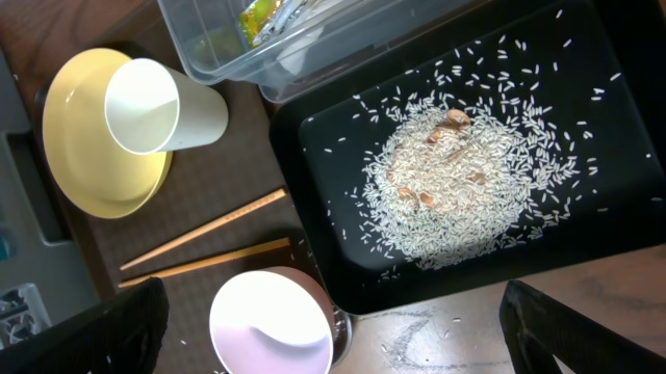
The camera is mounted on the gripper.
In a selfie-style mirrored version of this photo, is the yellow plate near x=109, y=180 on the right side?
yes
To spot the black tray near x=616, y=32 near the end of an edge-to-edge sweep of the photo, should the sweep begin at the left or right edge?
left
